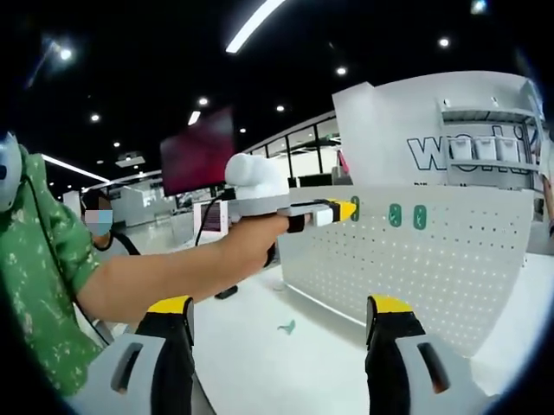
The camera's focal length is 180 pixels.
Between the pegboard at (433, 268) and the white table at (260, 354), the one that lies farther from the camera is the white table.
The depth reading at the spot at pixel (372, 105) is 2.08 m.
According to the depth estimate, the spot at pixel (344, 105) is 2.44 m from the camera.
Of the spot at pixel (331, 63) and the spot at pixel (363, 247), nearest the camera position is the spot at pixel (363, 247).
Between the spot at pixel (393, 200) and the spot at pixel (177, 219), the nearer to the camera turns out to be the spot at pixel (393, 200).
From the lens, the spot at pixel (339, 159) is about 2.65 m away.
